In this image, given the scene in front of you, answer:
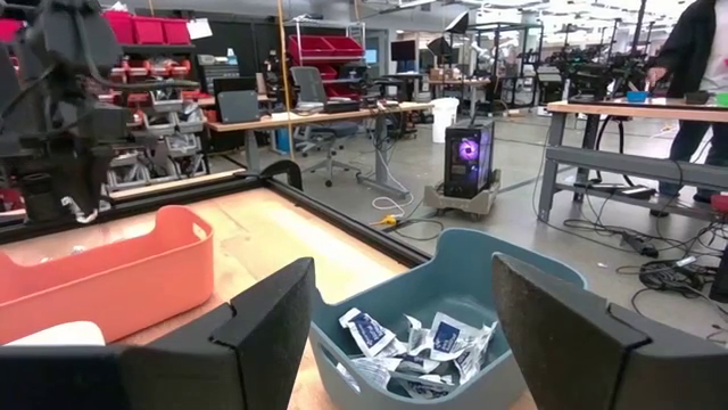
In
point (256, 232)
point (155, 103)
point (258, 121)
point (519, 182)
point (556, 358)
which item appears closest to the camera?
point (556, 358)

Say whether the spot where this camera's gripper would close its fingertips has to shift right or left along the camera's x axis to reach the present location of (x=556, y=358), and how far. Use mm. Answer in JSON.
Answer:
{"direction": "right", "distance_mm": 29}

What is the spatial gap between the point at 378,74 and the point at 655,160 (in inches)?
168.35

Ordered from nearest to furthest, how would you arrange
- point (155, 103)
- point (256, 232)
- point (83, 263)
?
point (83, 263)
point (256, 232)
point (155, 103)

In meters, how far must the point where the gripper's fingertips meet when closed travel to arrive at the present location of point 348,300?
0.21

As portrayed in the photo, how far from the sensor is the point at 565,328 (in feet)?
0.23

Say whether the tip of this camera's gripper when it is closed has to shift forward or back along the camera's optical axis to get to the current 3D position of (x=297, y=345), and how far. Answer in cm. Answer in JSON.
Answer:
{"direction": "back", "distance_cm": 2.1}

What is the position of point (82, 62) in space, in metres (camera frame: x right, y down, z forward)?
(-0.283, -0.148, 0.365)

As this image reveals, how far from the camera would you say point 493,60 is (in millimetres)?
5282

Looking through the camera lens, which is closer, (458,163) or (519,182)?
(458,163)

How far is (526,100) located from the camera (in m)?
5.65

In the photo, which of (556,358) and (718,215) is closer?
(556,358)

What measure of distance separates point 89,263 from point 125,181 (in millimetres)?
2137

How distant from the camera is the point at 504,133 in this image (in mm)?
5660

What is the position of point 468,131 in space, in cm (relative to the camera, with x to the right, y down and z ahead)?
(76.0, -56.2, 266.1)

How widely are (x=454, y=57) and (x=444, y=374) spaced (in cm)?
573.4

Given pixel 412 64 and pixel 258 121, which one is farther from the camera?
pixel 412 64

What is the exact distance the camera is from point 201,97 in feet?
8.17

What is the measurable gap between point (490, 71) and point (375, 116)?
122.96 inches

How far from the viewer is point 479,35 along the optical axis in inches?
205.36

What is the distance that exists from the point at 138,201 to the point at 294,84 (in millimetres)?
3253

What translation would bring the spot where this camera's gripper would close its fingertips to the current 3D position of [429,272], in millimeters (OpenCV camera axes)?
(55, 45, 256)

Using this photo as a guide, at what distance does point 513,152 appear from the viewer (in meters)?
4.81

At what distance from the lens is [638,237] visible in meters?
2.32

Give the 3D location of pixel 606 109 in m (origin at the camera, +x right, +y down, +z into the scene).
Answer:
(1.367, -0.556, 2.039)

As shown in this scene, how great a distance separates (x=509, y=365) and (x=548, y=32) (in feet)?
19.33

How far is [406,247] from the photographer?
465 mm
